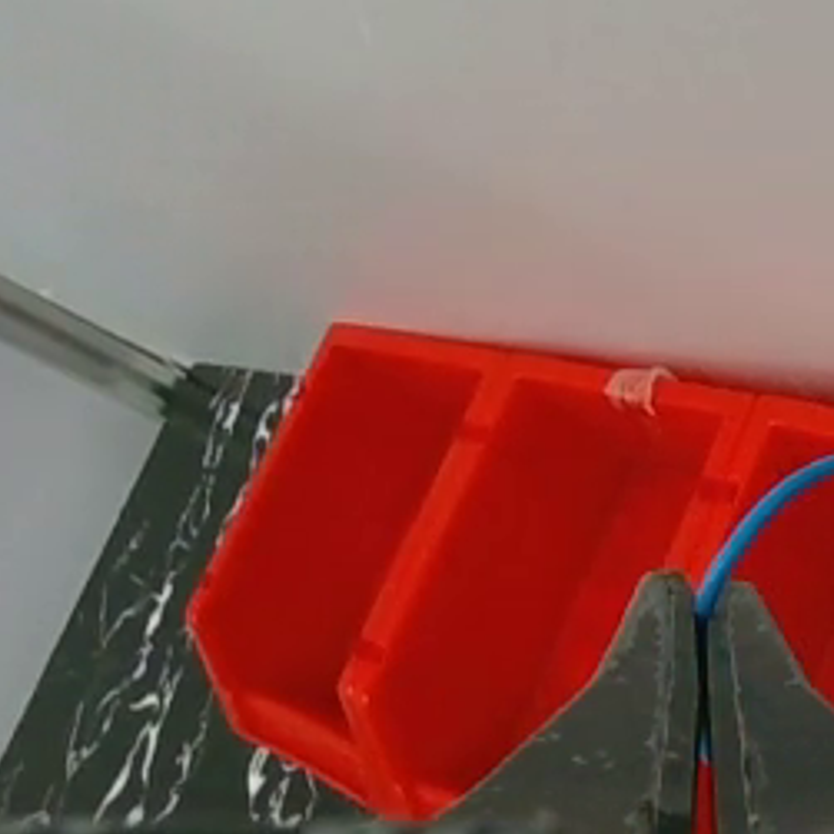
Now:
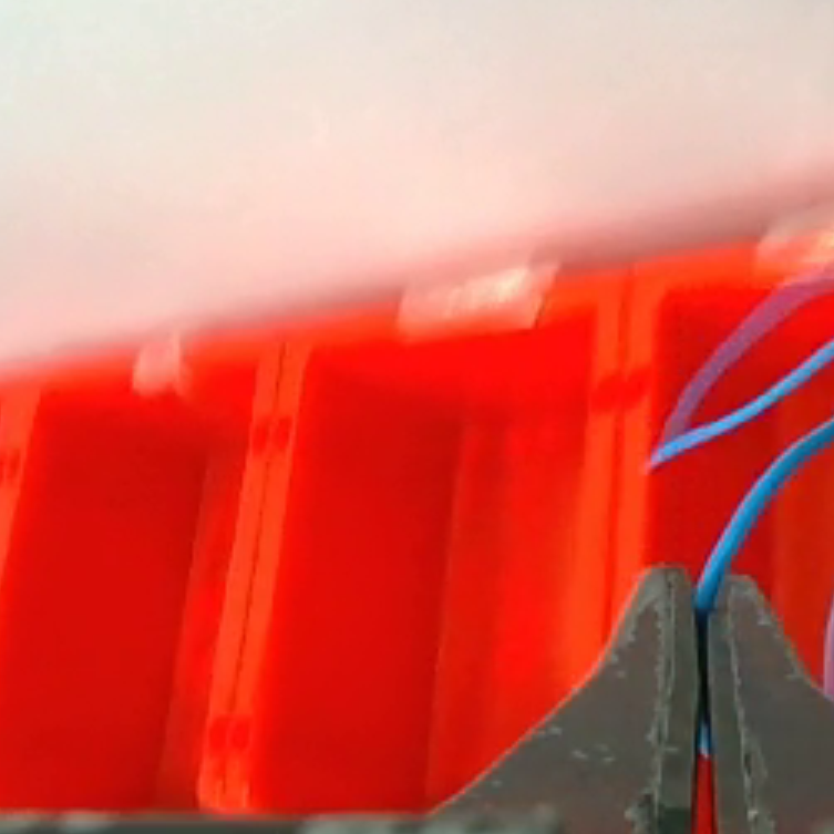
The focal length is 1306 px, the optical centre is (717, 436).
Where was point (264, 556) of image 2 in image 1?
hidden
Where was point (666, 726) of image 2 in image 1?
on the gripper
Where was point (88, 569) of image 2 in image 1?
[511, 544]
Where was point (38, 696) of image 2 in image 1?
[443, 644]
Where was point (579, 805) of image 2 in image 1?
on the gripper
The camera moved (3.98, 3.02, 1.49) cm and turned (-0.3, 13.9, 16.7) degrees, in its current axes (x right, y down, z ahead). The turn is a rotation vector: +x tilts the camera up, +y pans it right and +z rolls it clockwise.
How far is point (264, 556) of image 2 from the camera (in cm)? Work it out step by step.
Match in image 1: hidden, so can't triangulate
Depth ≈ 37.5 cm
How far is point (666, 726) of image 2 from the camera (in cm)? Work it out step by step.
Match in image 1: it moves with the camera, so can't triangulate
Depth ≈ 9.8 cm
